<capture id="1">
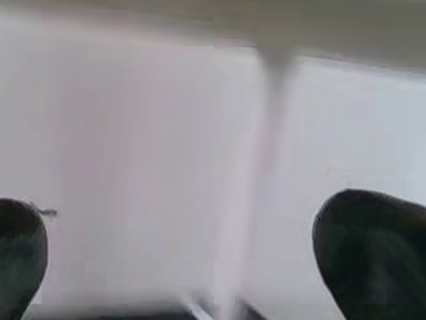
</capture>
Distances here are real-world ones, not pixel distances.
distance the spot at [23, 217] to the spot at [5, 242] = 1 cm.
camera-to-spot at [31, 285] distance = 9 cm.
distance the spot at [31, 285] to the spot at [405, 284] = 6 cm.
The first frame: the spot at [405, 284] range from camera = 8 cm.
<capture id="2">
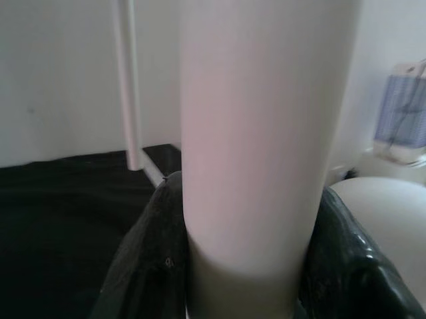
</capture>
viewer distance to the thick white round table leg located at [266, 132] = 5 cm.
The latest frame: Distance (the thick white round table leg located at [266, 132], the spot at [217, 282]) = 4 cm.
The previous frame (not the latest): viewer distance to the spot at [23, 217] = 9 cm.
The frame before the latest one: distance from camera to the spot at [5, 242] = 8 cm.
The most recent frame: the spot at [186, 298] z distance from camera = 7 cm.
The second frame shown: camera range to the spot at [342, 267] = 6 cm.
